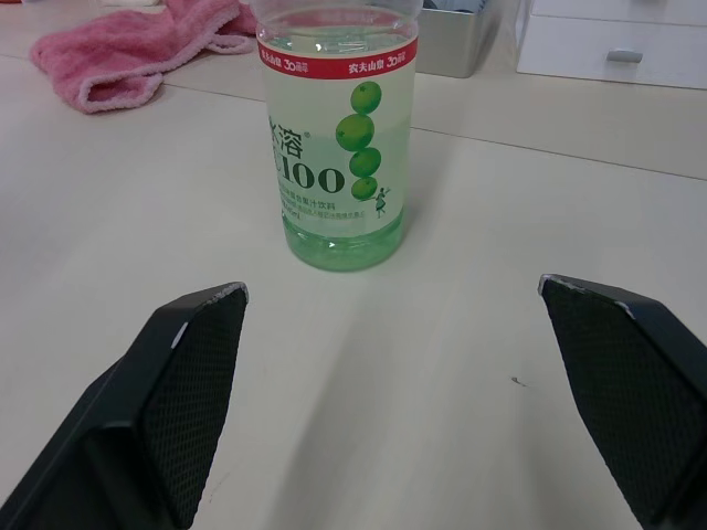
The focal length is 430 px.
what's the real distance the juice bottle at (337,144) to pixel (418,346)
A: 8.8 cm
B: 13.3 cm
-> A
How much more distant from the viewpoint is pixel (40,72) than pixel (530,168)?
A: 28.6 cm
B: 45.1 cm
C: 11.5 cm
D: 18.1 cm
-> C
depth of the juice bottle at (337,144)
A: 16.5 cm
B: 7.8 cm
C: 34.8 cm
-> A
